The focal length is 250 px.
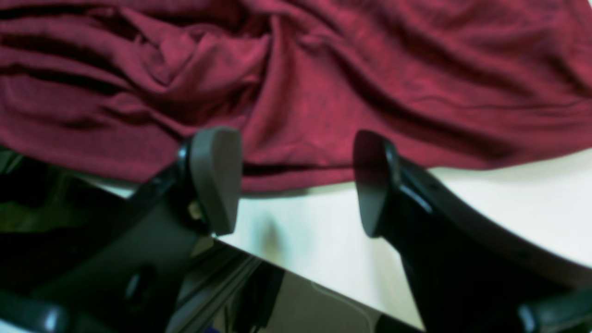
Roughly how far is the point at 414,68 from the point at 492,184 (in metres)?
0.079

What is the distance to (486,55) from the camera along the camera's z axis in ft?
0.464

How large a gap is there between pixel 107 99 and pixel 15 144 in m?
0.071

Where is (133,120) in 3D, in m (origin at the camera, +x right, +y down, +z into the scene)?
(-0.105, -0.030, 0.162)

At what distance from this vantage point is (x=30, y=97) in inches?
6.57

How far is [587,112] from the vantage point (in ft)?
0.434

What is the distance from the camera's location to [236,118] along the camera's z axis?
0.513 ft

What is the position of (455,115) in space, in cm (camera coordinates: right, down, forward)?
(8.8, -2.8, 14.0)

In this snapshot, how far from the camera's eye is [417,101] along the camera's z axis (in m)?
0.144

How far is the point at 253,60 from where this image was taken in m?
0.147

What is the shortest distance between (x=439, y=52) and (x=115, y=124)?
203 mm

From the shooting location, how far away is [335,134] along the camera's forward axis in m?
0.150

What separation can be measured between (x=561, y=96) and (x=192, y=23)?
218 millimetres

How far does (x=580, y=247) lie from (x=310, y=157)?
0.149 m

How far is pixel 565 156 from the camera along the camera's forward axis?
13.4 cm

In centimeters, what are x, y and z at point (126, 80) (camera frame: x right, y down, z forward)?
(-10.7, -5.5, 15.9)

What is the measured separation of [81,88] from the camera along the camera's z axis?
165 mm

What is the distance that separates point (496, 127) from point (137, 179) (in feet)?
0.696
